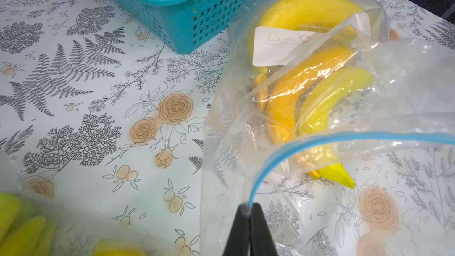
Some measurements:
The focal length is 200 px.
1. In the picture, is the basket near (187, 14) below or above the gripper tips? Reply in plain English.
The basket near (187, 14) appears above the gripper tips in the picture.
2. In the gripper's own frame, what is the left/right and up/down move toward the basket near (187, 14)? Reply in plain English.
You'd move 2.5 in left and 2.7 in up.
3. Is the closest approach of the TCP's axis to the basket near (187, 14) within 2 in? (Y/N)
N
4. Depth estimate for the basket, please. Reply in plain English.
Looks like 8.5 in.
